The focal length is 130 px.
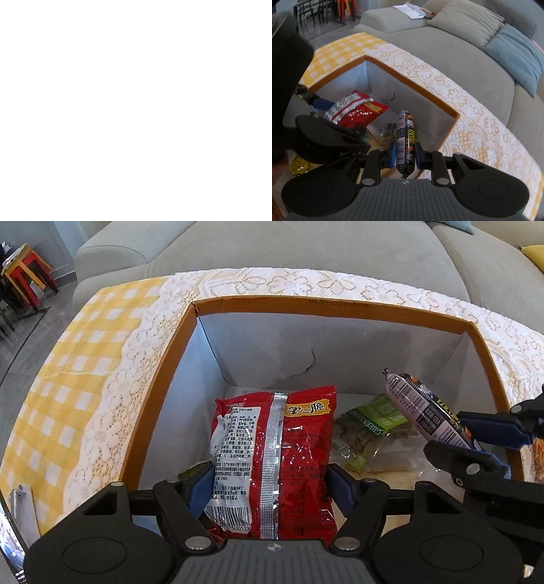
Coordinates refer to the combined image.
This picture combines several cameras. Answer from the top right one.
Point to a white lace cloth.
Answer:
(467, 109)

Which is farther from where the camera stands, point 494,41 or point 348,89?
point 494,41

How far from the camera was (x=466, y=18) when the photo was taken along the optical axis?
1.934 ft

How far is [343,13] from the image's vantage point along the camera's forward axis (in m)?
1.573

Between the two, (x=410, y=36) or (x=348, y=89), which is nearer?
(x=348, y=89)

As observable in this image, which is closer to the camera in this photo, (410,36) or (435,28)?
(410,36)

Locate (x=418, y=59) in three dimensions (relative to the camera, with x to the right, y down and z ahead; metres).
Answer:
(0.044, -0.201, 0.434)

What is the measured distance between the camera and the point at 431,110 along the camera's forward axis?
0.682 ft

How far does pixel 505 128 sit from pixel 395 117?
1.154ft

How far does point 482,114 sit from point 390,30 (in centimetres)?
62.6

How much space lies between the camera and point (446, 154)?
0.259m

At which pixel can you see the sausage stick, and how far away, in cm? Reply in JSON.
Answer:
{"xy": [406, 142], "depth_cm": 13.3}

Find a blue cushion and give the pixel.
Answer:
(516, 56)

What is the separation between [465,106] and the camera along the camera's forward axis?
1.125 feet

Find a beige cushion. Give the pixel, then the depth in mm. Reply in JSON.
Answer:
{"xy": [465, 18], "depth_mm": 592}

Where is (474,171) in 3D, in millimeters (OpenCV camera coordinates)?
(39, 33, 61)

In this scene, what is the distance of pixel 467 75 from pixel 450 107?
0.350m

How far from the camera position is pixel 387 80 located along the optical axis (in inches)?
9.30

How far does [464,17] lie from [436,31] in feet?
0.848

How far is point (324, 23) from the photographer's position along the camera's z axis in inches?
69.47

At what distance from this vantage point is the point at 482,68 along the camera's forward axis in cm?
48.5
